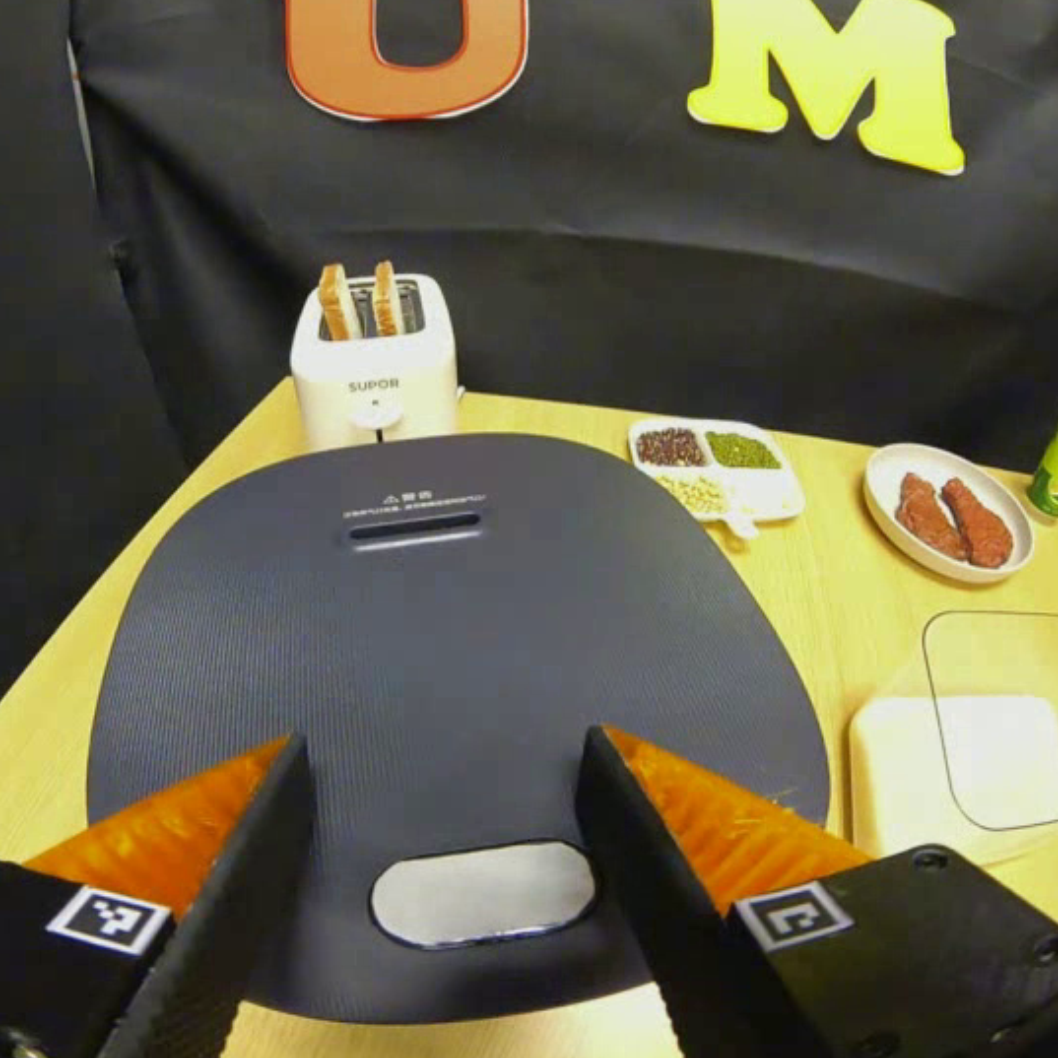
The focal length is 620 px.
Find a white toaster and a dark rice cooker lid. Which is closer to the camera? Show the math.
White toaster: pixel (373, 355), depth ≈ 42.9 cm
Dark rice cooker lid: pixel (448, 651), depth ≈ 16.7 cm
Comparison: 16.7 < 42.9
Closer to the camera: dark rice cooker lid
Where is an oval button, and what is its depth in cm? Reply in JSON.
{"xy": [483, 893], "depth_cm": 10.5}
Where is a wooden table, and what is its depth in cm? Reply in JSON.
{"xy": [842, 651], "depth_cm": 37.8}
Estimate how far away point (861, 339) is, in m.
0.649
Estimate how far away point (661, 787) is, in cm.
10.8
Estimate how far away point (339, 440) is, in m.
0.449
